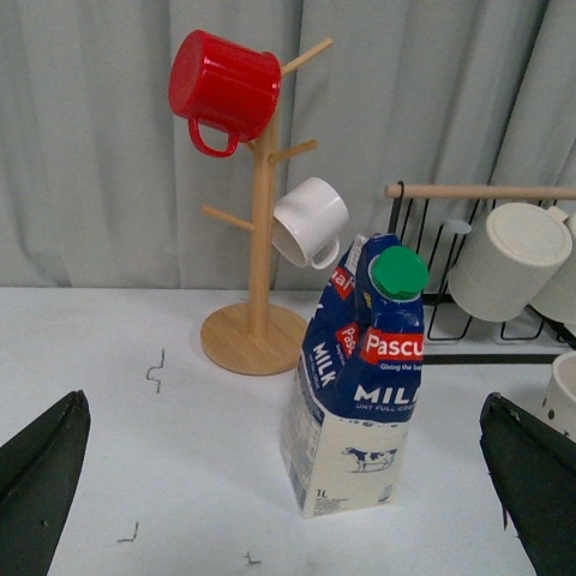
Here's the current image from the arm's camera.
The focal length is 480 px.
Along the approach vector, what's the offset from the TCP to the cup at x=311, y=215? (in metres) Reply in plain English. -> Projected onto the approach axis, the distance from the fingertips to the cup at x=311, y=215 comes to 0.376 metres.
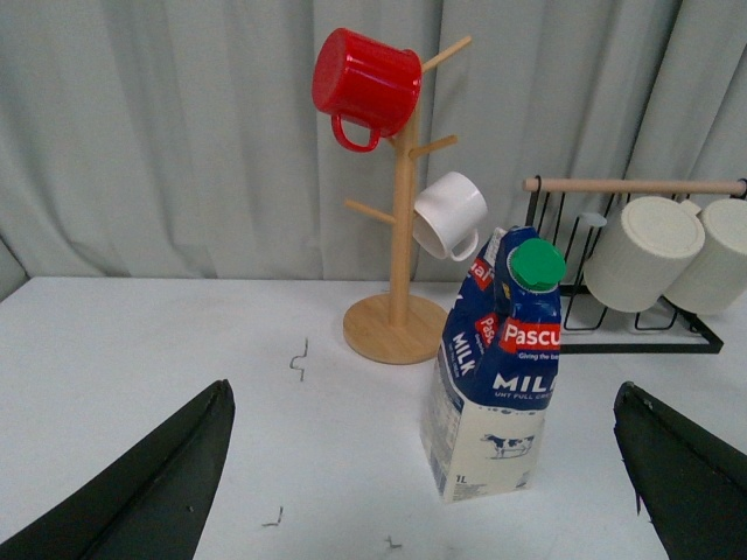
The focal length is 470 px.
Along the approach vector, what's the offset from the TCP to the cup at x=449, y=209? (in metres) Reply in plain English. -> Projected onto the approach axis, the distance from the fingertips to the cup at x=449, y=209 comes to 0.376 metres.
